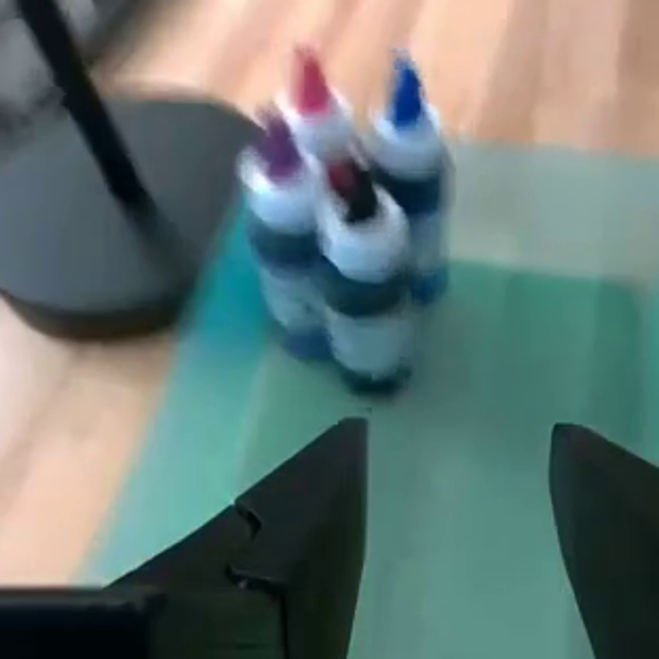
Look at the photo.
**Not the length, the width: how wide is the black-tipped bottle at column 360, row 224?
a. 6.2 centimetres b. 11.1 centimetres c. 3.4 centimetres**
c. 3.4 centimetres

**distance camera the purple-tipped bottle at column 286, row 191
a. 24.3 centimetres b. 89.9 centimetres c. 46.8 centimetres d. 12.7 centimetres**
a. 24.3 centimetres

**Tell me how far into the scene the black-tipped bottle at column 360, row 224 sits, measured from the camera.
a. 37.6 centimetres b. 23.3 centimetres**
b. 23.3 centimetres

